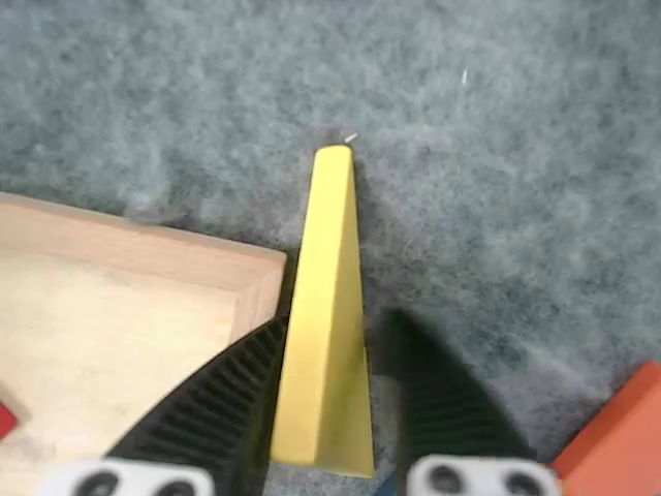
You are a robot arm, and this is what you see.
Prompt: The point at [160, 414] vs the point at [248, 236], which is nearer the lens?
Response: The point at [160, 414].

Prompt: does the point at [592, 328] sit further than 66mm away from the lens
Response: Yep.

Prompt: For this image, determine the depth of the point at [273, 221]. In millimeters, please.
Response: 123mm.

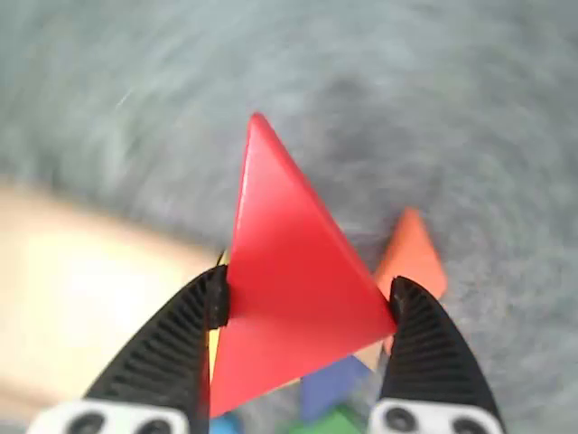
Prompt: The point at [65, 336] vs the point at [53, 197], which is nearer the lens?
Response: The point at [53, 197].

Prompt: does the point at [435, 52] sit further than 280mm away from the lens
Response: Nope.

Prompt: For this image, determine the depth of the point at [90, 172]. In millimeters, please.
Response: 162mm.

